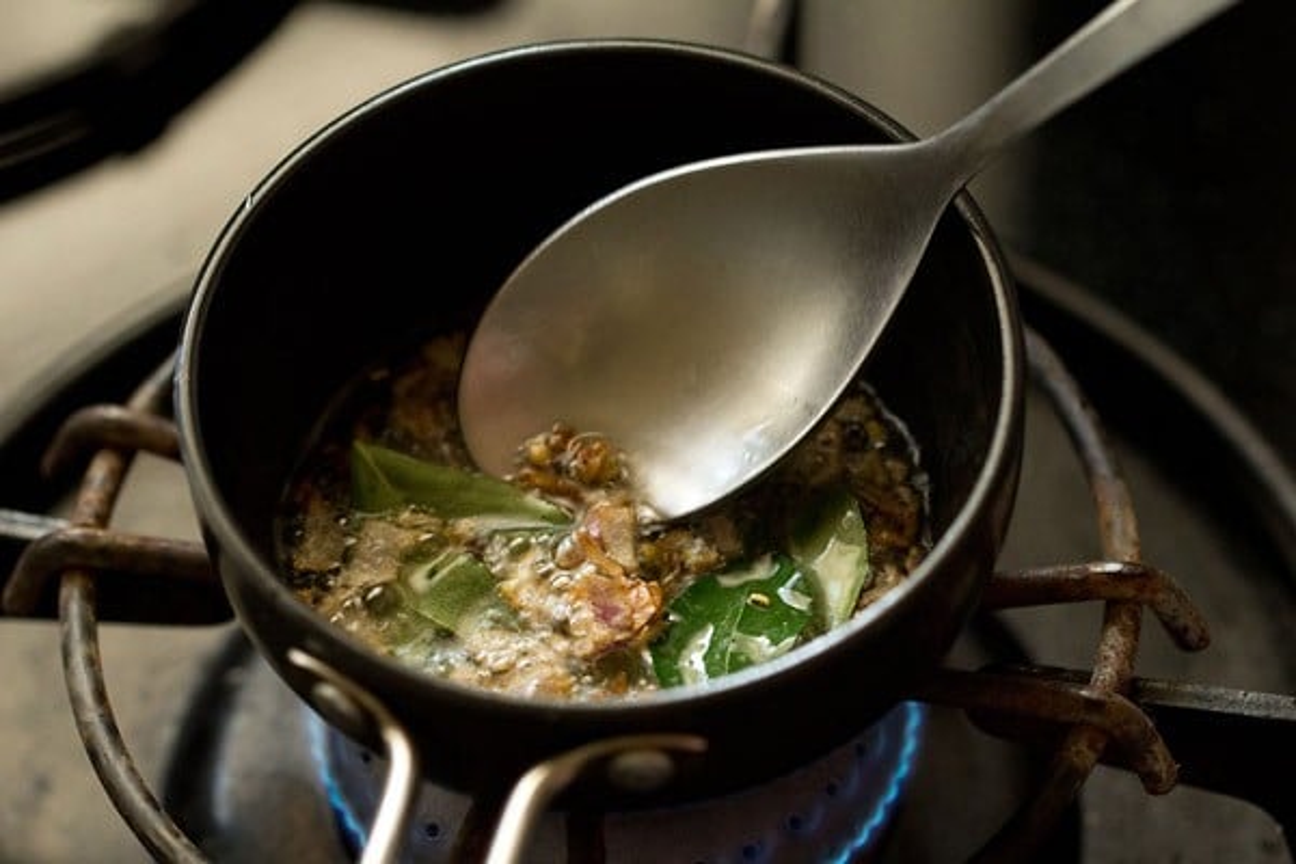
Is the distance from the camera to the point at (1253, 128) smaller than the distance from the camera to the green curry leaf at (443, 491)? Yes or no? No.
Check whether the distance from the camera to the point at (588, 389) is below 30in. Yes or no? Yes.
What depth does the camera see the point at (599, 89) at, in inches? Approx. 14.1in.
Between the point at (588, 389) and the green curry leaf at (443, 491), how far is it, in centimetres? Approx. 2.8cm.
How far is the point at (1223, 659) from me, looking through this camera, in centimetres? Approx. 38.6cm.
